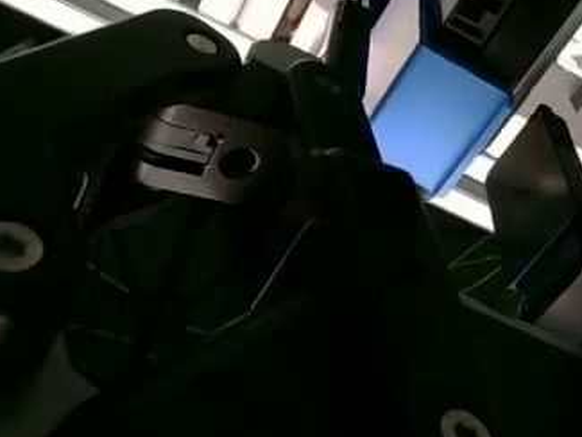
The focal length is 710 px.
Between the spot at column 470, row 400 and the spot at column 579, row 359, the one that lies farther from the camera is the spot at column 579, row 359.
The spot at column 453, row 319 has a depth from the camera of 3.0 in.
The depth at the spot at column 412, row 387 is 2.7 in.
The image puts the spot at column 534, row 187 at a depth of 5.4 in.
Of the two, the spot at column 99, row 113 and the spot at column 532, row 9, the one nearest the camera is the spot at column 99, row 113.
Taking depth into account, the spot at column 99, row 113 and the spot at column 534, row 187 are 3.4 in apart.
